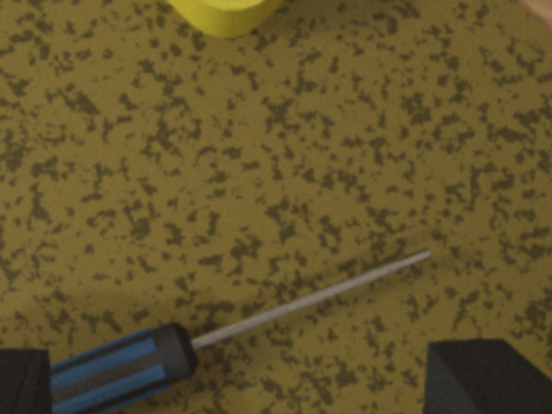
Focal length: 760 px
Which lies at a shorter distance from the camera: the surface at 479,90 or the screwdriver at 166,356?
The screwdriver at 166,356

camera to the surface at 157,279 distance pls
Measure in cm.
Approx. 23.6 centimeters

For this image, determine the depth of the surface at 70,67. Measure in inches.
Approx. 9.3 inches

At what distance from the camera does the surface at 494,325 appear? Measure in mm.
Approx. 248 millimeters

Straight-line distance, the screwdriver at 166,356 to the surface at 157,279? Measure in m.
Approx. 0.028 meters

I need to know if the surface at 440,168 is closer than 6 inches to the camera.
Nope

